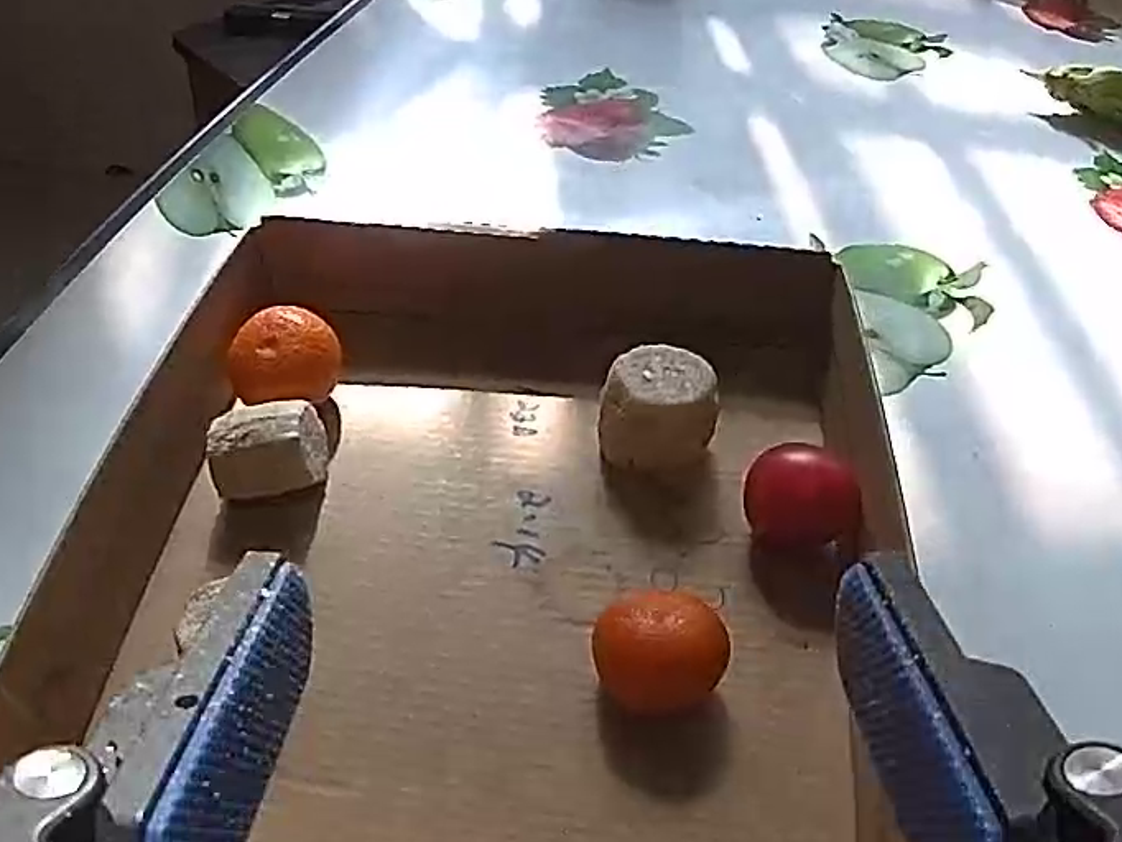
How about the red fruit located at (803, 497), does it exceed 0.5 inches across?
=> Yes
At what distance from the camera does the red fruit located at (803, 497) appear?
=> 25.8 centimeters
